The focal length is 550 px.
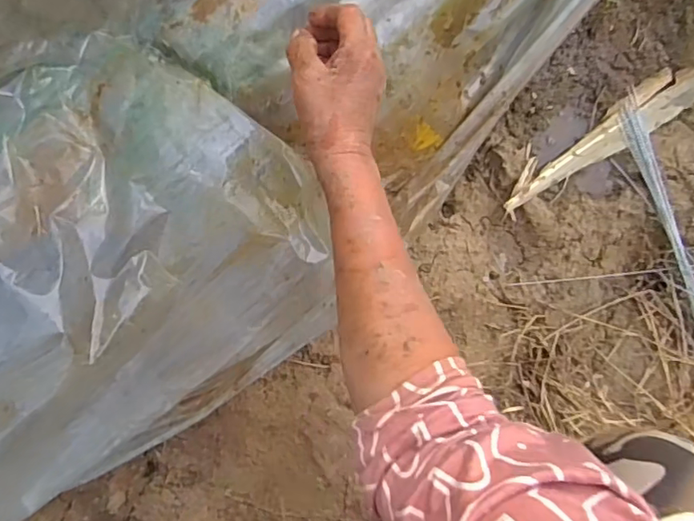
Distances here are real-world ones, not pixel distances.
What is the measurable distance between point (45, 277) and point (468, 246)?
1.476 feet

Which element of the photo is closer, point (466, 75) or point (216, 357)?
point (216, 357)

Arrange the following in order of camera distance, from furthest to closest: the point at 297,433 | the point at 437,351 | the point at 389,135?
the point at 297,433, the point at 389,135, the point at 437,351

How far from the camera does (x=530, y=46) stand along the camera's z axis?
1.914 feet

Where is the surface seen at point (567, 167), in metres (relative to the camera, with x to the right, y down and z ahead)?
(0.269, -0.113, 0.669)

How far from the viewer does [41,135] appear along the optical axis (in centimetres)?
45.8

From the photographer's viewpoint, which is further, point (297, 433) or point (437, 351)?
point (297, 433)

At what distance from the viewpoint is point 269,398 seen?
0.64 m

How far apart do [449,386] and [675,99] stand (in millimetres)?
583

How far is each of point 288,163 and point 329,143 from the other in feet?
0.37

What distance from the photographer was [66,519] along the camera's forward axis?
23.94 inches

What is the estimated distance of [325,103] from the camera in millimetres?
375

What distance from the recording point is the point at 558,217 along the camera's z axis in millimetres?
668

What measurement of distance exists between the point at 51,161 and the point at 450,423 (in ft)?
1.28

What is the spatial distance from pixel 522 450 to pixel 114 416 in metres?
0.36

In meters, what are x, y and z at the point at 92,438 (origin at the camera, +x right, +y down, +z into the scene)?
(-0.228, 0.159, 0.490)

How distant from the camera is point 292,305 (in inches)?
19.41

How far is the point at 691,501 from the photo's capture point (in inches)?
10.48

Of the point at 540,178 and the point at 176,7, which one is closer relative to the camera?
the point at 176,7

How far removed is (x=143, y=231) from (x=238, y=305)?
10.5 centimetres

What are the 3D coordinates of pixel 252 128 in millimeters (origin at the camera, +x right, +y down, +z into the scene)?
(-83, -116, 473)

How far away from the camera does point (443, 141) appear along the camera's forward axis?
1.940 ft

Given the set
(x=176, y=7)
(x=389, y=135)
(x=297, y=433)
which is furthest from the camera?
(x=297, y=433)
